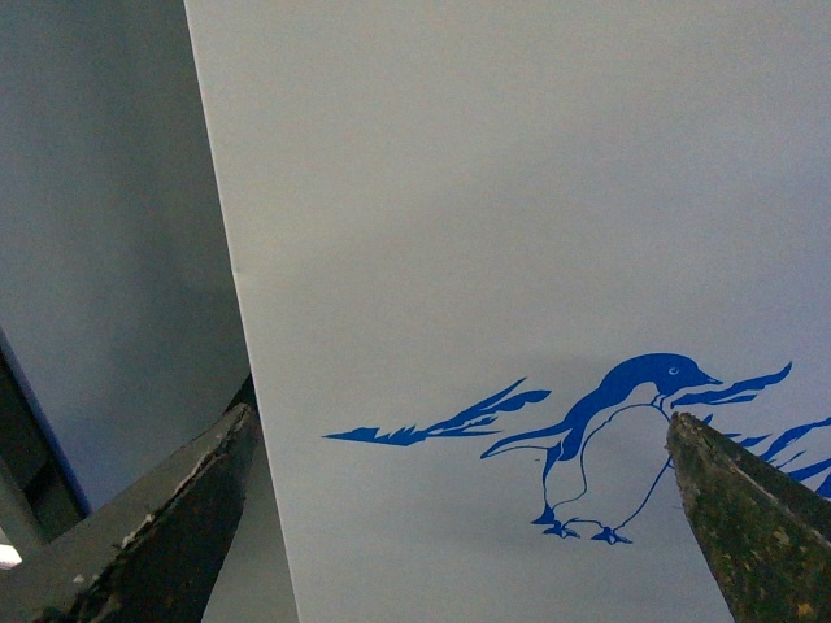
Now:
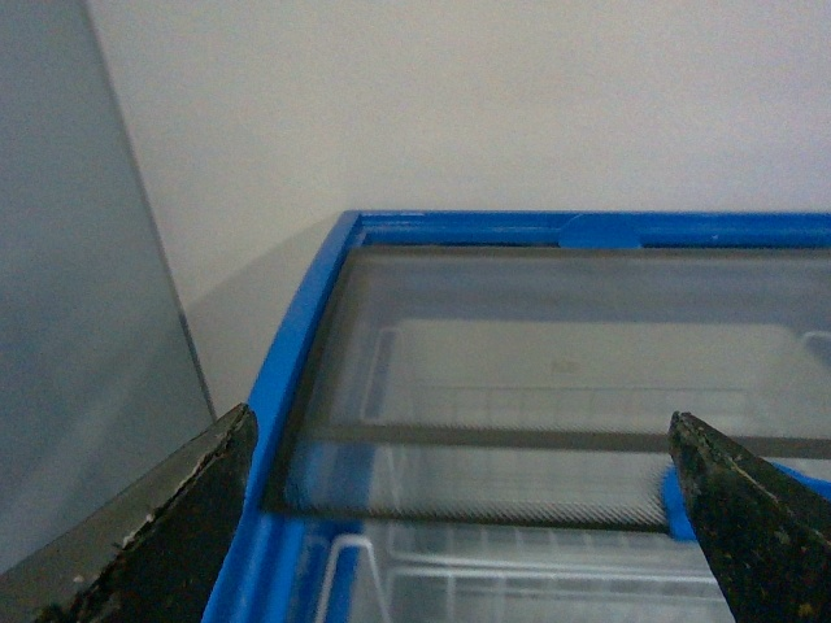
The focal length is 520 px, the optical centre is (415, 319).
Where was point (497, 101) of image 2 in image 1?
out of view
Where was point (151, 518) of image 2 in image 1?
on the gripper
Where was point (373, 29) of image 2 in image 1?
out of view
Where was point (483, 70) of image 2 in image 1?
out of view
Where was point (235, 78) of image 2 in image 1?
out of view
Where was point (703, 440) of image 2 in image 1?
on the gripper
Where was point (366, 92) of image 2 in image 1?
out of view
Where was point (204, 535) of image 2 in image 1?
on the gripper
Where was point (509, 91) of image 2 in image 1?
out of view
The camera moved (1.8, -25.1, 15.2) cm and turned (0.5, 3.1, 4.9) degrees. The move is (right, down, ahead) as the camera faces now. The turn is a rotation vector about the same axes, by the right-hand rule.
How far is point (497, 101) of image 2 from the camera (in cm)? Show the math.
In image 1: out of view, so can't triangulate
Estimated depth ≈ 51.0 cm
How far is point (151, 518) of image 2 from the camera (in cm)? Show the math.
In image 1: it moves with the camera, so can't triangulate
Estimated depth ≈ 6.8 cm
